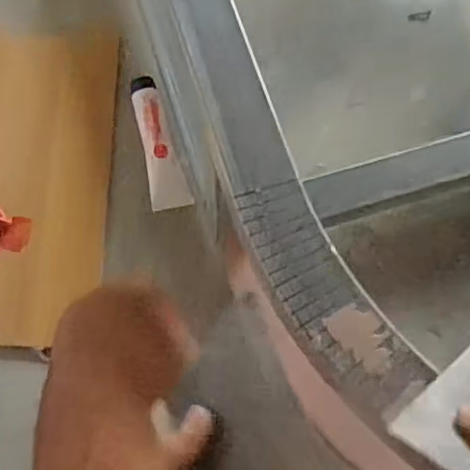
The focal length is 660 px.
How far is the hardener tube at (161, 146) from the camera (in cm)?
81.2
